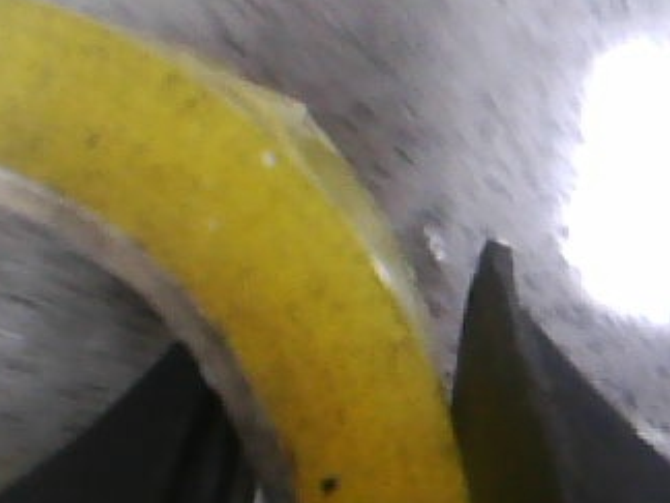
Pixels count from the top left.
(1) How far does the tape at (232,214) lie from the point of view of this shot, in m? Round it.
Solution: 0.09 m
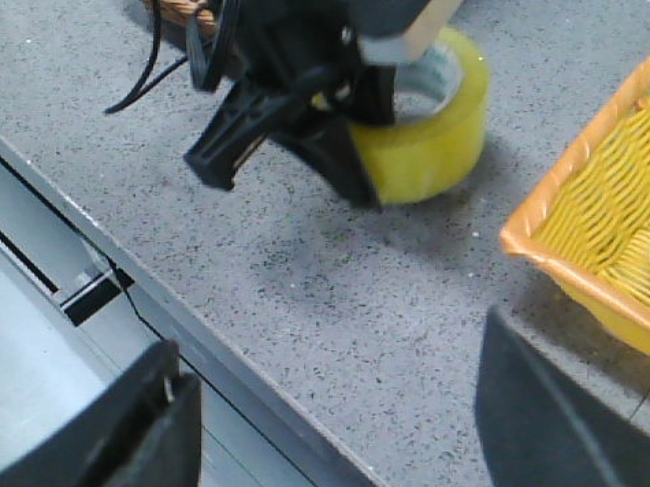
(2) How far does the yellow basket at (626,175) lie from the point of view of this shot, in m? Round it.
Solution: 0.37 m
